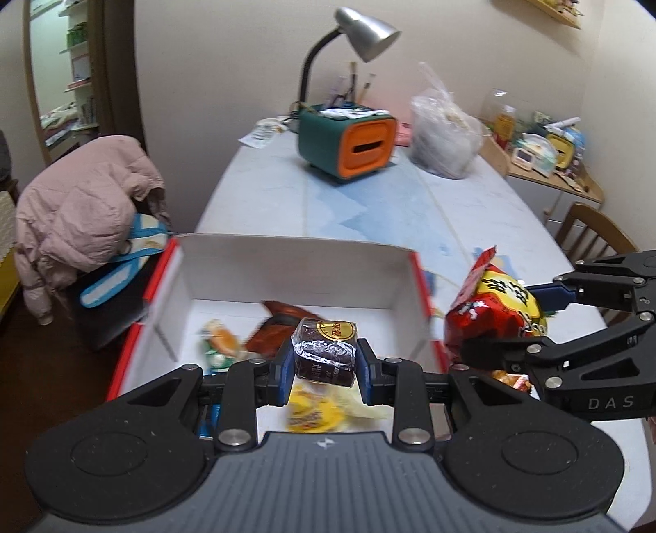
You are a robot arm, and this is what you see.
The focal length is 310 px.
What depth does the camera see pixel <343, 268> at (millimetres)? Reply in plain English.
Answer: Pixel <343, 268> lies at roughly 362 millimetres from the camera.
Is pixel <257, 14> or pixel <384, 331> the nearer one? Reply in plain English.
Answer: Of pixel <257, 14> and pixel <384, 331>, the lower depth value goes to pixel <384, 331>.
Give the pixel coordinates of a lamp.
Answer: <361, 29>
Does the photo show a small foil-wrapped cake?
Answer: Yes.
Give a pixel on a jacket-draped chair, and its distance along the optical axis in millimetres.
Answer: <81, 196>, 648 millimetres
Depth estimate for the open box located at <295, 263>, please. [millimetres] Reply in plain English.
Answer: The open box located at <295, 263> has a depth from the camera of 356 millimetres.
